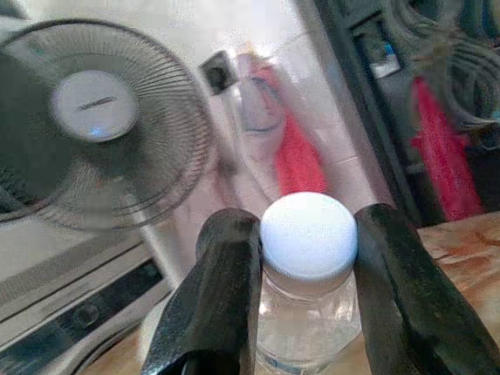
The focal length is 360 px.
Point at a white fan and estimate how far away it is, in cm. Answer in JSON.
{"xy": [97, 131], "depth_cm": 56.5}
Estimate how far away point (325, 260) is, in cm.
9.1
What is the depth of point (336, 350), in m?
0.123
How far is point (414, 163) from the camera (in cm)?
85.7
